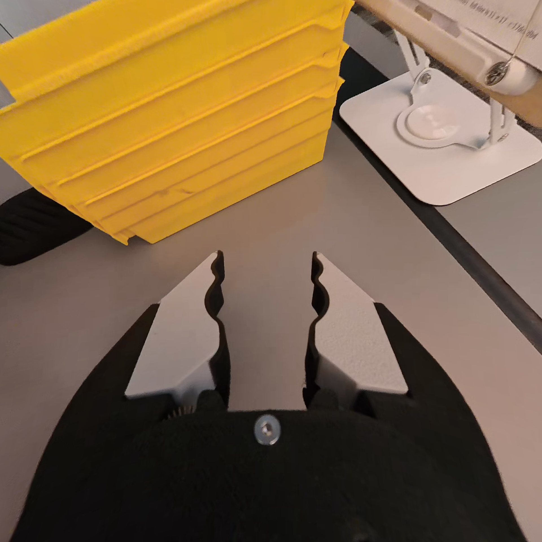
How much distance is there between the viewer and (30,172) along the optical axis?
6.89 inches

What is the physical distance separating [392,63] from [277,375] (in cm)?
50.6

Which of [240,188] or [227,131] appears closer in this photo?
[227,131]

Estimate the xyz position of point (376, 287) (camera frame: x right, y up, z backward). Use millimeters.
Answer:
(114, -18, -246)

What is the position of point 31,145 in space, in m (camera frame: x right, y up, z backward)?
(-0.171, 0.090, -0.162)

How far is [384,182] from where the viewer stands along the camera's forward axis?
294 millimetres

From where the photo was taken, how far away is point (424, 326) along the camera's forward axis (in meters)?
0.225

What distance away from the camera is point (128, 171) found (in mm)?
207

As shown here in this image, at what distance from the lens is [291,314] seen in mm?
249

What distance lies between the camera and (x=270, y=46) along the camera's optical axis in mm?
176

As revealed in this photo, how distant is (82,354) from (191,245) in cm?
17.9

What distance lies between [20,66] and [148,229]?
0.162 m

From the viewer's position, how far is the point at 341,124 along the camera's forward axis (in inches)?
13.53

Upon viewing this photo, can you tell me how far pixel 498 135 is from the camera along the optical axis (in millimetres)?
257

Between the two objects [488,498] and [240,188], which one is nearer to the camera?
[488,498]

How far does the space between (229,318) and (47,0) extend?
9.657 ft

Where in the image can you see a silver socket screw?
[266,430]

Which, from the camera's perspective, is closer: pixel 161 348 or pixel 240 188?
pixel 161 348
